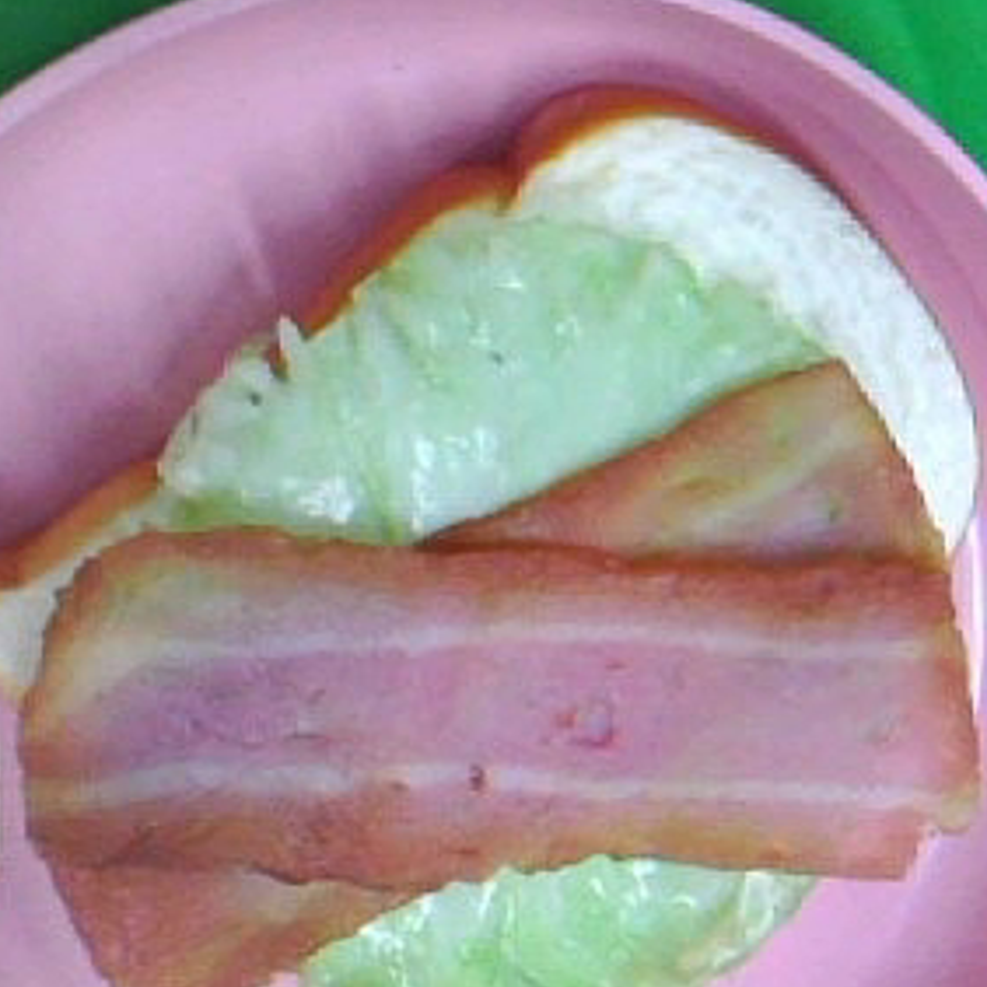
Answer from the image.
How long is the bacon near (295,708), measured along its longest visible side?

13.3 cm

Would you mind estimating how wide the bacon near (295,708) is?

4.4 cm

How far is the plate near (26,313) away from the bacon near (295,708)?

6.4 cm

